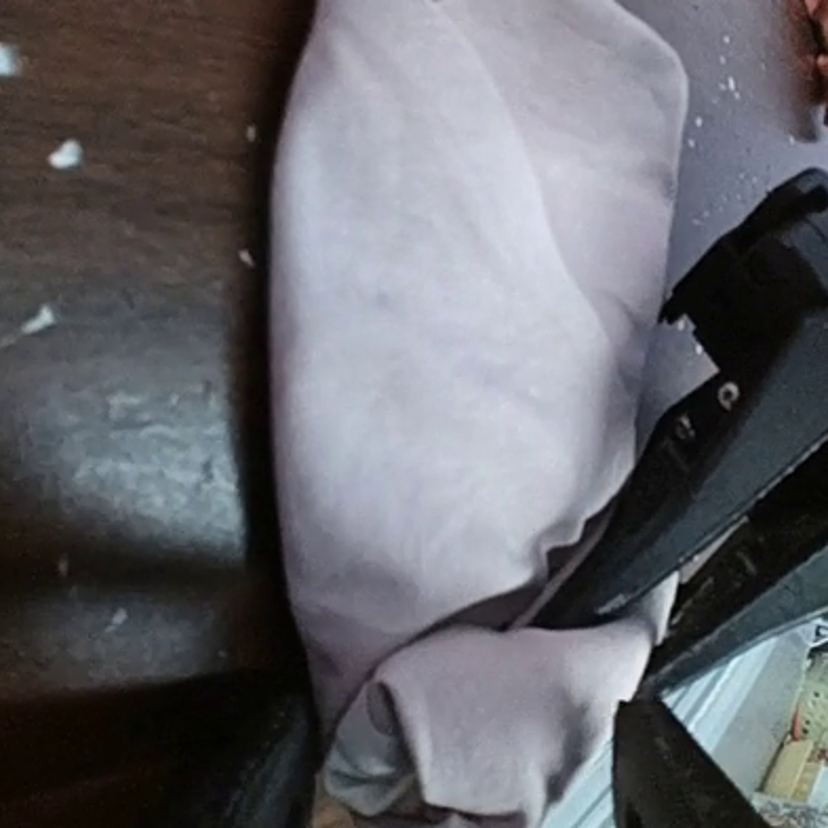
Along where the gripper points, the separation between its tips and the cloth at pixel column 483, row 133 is 4.1 cm.
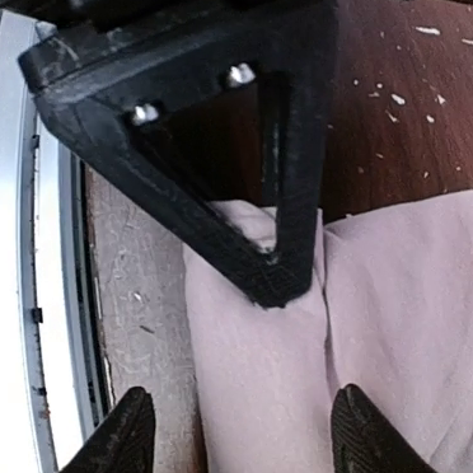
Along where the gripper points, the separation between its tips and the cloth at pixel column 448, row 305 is 3.8 cm.
